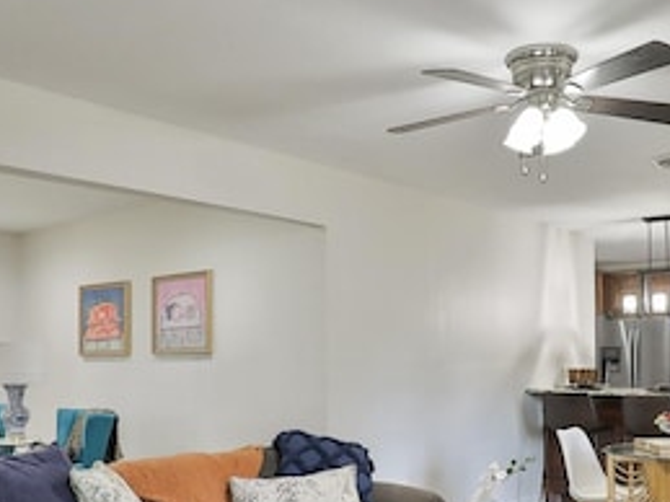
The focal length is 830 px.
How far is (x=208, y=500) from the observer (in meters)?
3.44

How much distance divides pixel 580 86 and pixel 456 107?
0.97 meters

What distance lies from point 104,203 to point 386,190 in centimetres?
217

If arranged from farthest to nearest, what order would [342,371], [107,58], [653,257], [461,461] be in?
[653,257] → [461,461] → [342,371] → [107,58]

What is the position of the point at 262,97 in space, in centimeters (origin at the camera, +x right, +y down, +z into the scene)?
(-30, -65, 368)

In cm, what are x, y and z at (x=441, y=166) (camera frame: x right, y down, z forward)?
(63, -48, 495)

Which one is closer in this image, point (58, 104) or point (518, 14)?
point (518, 14)

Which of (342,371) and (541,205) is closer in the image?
(342,371)

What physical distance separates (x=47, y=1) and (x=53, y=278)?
470 cm

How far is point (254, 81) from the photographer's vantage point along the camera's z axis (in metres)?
3.49

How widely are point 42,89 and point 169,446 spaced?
291cm

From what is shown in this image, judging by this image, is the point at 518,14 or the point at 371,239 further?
the point at 371,239

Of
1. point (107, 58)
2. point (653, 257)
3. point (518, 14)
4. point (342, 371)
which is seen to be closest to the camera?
point (518, 14)

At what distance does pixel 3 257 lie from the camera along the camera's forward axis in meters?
7.51

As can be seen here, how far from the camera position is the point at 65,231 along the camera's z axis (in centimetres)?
705

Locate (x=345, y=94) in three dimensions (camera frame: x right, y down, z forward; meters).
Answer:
(0.05, -0.65, 3.62)

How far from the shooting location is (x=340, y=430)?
481 cm

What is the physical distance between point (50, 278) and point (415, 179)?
3.55m

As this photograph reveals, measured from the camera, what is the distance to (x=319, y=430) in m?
4.75

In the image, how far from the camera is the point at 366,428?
5006mm

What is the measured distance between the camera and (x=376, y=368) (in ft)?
16.9

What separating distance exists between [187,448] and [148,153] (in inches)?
92.8

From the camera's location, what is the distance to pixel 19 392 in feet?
19.7
